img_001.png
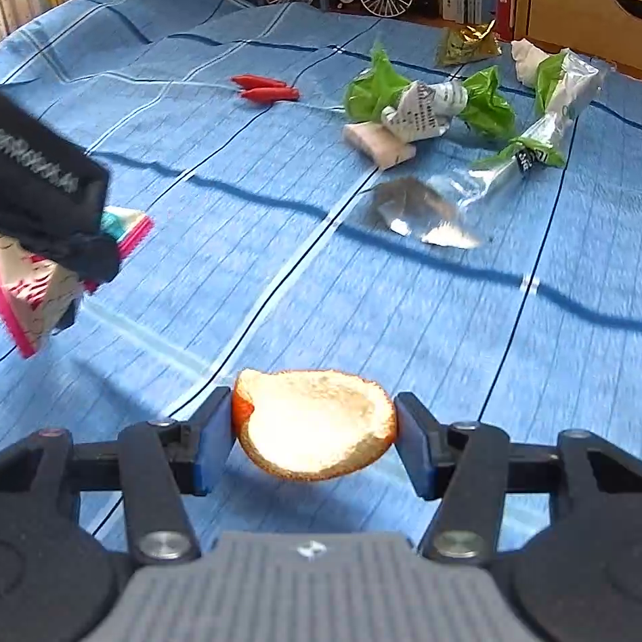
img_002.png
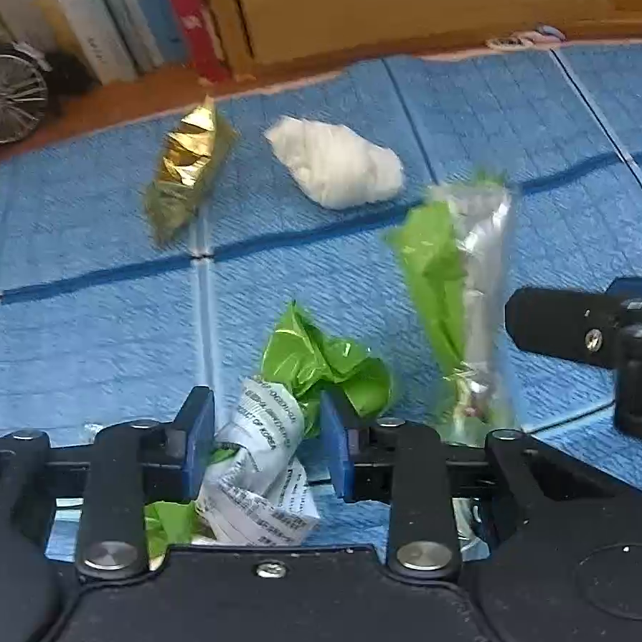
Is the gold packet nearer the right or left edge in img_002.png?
left
